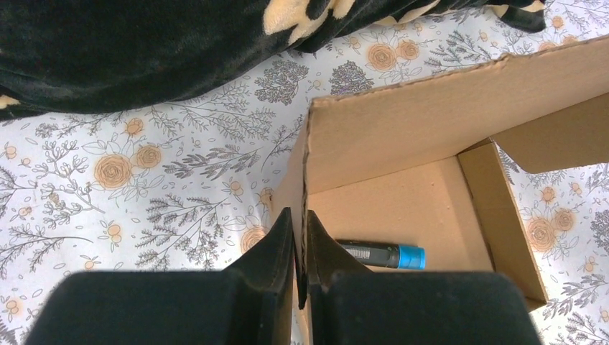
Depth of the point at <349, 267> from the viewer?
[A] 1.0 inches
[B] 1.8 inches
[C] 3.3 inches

C

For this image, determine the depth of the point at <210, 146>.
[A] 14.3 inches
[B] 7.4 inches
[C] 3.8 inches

A

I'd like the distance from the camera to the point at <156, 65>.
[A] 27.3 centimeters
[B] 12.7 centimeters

A

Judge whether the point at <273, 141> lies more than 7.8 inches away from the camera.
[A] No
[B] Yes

B

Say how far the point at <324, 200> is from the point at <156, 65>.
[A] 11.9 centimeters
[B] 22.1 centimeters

B

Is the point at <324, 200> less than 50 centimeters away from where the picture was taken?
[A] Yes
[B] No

A

